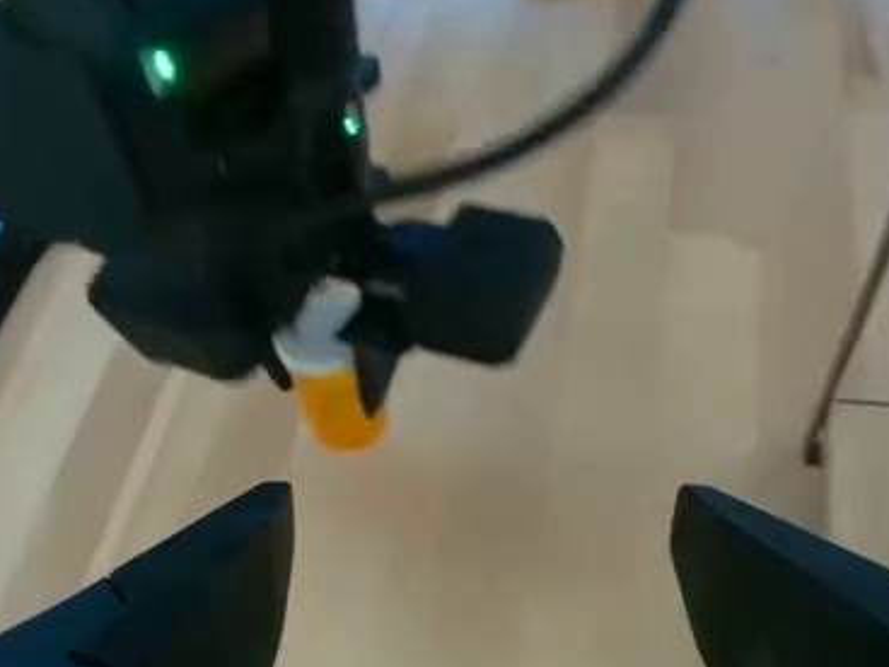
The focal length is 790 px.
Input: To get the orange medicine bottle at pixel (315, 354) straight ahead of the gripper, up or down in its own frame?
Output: down
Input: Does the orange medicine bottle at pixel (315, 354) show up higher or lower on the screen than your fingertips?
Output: higher
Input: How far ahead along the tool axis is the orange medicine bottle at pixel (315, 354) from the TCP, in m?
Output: 0.198 m
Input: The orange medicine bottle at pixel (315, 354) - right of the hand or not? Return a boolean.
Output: false
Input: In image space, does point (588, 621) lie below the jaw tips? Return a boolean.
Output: true
